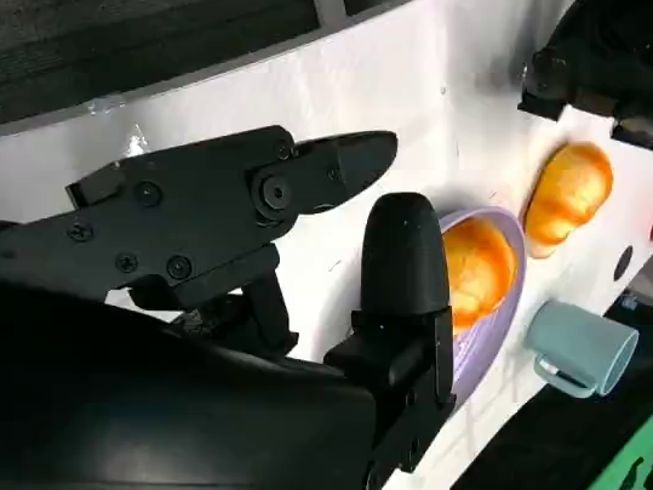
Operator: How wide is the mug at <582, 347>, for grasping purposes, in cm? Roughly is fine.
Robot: 11 centimetres wide.
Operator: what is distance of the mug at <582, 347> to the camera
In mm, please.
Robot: The depth is 489 millimetres.
